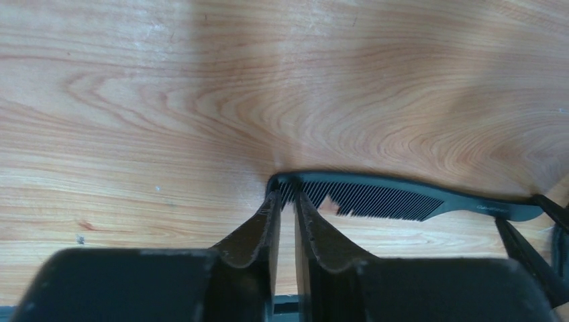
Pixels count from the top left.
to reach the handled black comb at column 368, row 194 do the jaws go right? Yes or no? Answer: yes
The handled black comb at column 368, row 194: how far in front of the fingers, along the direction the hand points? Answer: 0.4 in.
